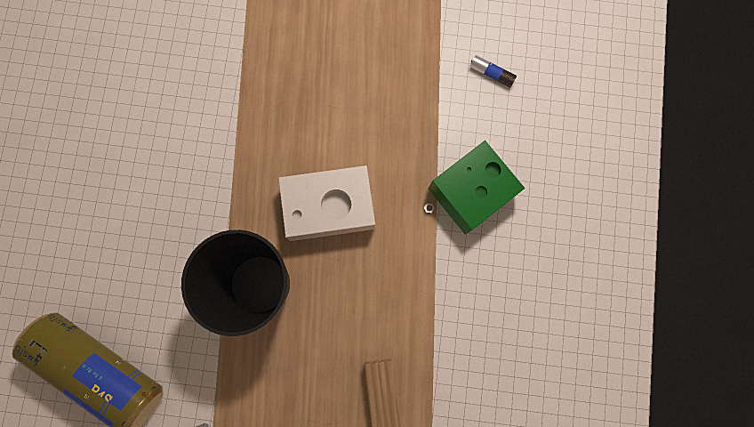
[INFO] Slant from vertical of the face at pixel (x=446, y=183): 90 degrees
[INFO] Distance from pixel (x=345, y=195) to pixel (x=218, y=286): 0.152 meters
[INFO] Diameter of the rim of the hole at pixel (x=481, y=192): 0.012 meters
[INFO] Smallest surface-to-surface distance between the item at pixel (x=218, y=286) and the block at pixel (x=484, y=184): 0.164 meters
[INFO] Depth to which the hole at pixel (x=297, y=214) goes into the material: 0.006 meters
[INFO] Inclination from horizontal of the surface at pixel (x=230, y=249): 83 degrees
